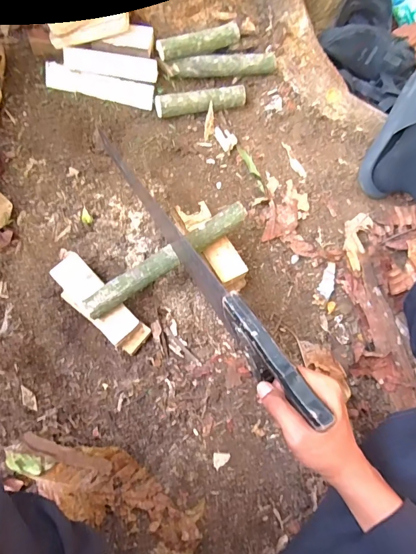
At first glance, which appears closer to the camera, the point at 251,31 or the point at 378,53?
the point at 251,31

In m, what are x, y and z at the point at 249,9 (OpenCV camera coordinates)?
(0.082, -0.523, 0.737)

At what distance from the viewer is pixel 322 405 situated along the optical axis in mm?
381

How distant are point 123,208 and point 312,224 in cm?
35.8

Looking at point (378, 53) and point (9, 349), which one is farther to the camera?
point (378, 53)

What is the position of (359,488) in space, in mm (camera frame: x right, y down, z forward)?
(150, 209, 372)

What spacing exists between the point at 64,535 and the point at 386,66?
103.5 cm

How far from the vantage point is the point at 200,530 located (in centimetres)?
53.2

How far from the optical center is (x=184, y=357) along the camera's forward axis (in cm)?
60.7

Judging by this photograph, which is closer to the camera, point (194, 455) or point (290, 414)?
point (290, 414)

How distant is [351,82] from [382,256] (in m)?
0.436

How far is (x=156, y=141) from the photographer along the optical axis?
698mm

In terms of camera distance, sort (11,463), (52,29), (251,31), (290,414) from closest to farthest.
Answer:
1. (290,414)
2. (11,463)
3. (52,29)
4. (251,31)

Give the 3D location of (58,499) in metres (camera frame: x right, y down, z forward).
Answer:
(-0.205, 0.306, 0.518)

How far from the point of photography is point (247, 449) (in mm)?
575

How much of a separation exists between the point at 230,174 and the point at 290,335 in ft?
1.047

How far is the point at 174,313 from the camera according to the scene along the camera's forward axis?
617 millimetres

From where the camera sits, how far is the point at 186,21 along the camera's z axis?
71.1 centimetres

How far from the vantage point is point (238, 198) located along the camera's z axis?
706 mm

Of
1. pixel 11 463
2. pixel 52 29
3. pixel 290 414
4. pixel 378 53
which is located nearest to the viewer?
pixel 290 414

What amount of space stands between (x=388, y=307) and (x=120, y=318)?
1.562 feet

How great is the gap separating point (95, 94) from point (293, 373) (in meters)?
0.602

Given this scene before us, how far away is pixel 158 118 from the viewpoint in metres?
0.707
